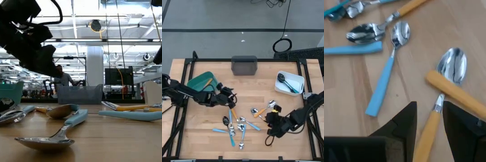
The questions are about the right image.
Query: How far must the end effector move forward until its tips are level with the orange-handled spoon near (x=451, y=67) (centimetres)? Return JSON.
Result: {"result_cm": 10.0}
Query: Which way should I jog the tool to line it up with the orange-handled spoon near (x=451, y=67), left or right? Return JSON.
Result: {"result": "right"}
